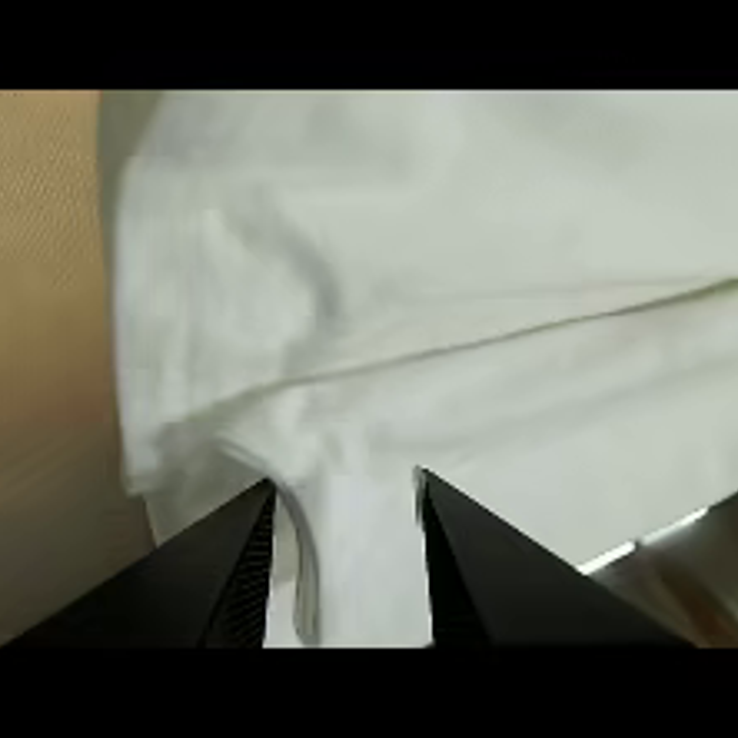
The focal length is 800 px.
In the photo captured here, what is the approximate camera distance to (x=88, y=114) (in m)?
0.171

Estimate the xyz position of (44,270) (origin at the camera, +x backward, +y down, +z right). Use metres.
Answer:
(-0.175, -0.022, -0.072)

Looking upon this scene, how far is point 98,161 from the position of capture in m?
0.173

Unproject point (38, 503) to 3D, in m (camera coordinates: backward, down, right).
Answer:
(-0.186, 0.032, -0.078)

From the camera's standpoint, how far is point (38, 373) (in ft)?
0.588

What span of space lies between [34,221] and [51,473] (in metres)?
0.059

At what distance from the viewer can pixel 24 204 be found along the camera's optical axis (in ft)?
0.555

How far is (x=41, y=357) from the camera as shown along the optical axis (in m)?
0.179

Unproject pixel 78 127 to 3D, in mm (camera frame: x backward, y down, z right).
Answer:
(-171, -52, -63)

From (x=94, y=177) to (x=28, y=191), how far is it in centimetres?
1.4

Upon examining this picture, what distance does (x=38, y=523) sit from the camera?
0.188 metres

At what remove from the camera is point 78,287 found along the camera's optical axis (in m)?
0.179

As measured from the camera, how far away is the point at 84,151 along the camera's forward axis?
6.80 inches

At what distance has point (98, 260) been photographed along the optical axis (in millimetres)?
180
